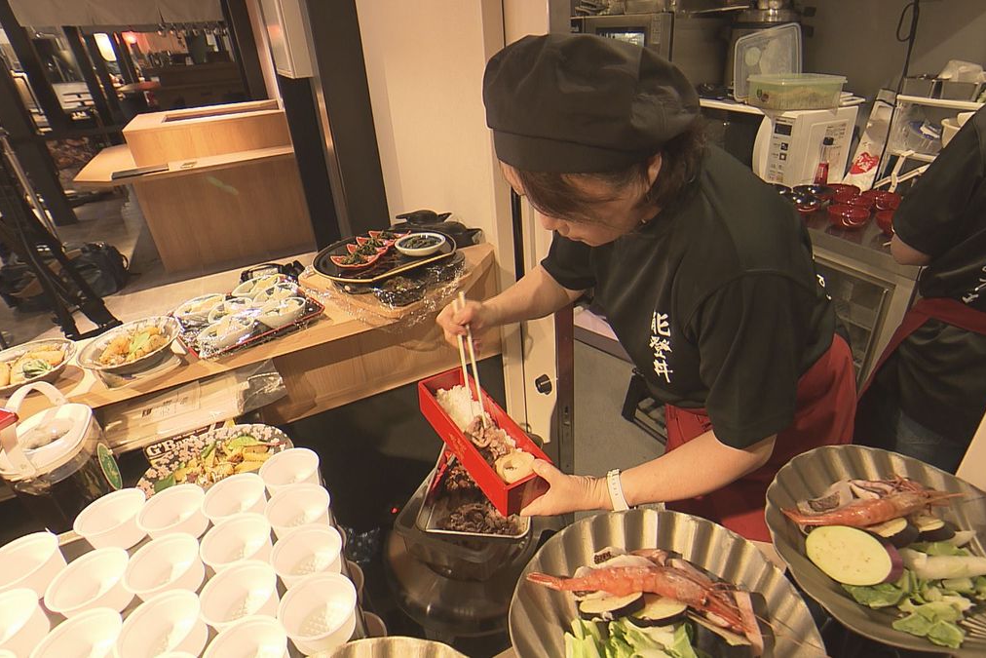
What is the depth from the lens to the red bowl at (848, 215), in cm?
261.9
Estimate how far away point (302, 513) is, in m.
1.019
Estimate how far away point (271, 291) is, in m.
1.858
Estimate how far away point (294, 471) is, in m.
1.121
